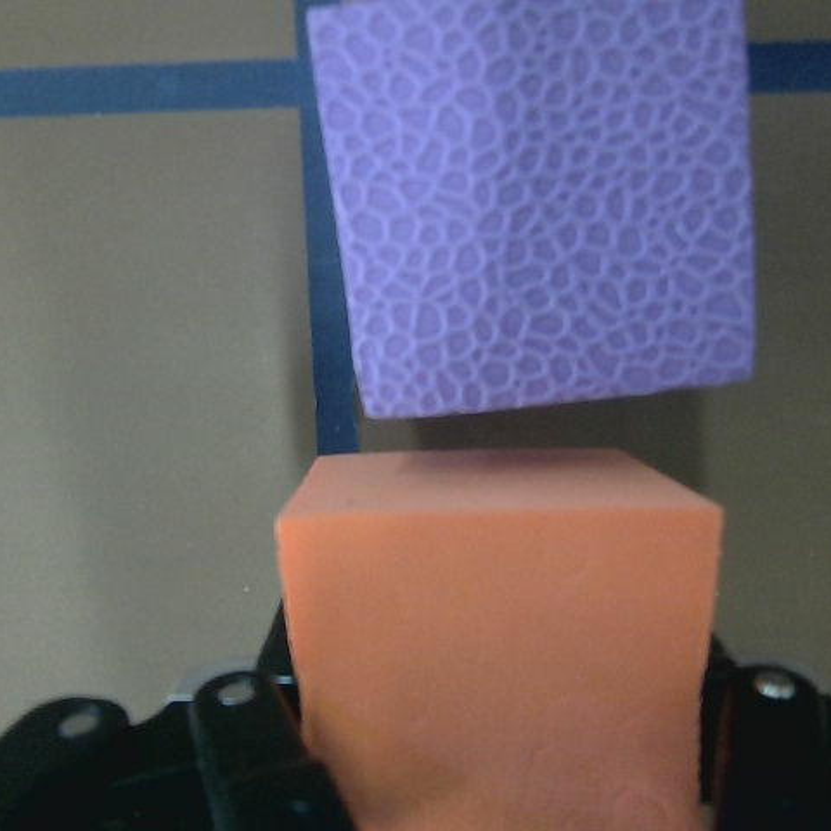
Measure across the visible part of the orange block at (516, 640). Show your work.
Real span ~ 5.9 cm
Opposite edges: (291, 640), (707, 640)
Span in pixels = 707 - 291 = 416 px
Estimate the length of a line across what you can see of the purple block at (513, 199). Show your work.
Real span ~ 5.7 cm
Opposite edges: (336, 213), (750, 181)
Span in pixels = sqrt((750 - 336)**2 + (213 - 181)**2) = 415 px
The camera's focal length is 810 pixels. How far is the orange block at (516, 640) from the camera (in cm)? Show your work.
Depth = focal length * real span / span in pixels = 810 * 5.9 / 416 = 11.5 cm
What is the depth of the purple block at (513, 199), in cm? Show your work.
Depth = focal length * real span / span in pixels = 810 * 5.7 / 415 = 11.1 cm
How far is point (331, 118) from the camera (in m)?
0.11
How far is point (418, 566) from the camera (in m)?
0.11
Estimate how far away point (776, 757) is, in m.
0.09
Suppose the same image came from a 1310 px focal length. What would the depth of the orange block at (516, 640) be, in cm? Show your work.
Depth = focal length * real span / span in pixels = 1310 * 5.9 / 416 = 18.6 cm
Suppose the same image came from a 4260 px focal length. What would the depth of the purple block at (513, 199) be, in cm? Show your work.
Depth = focal length * real span / span in pixels = 4260 * 5.7 / 415 = 58.5 cm
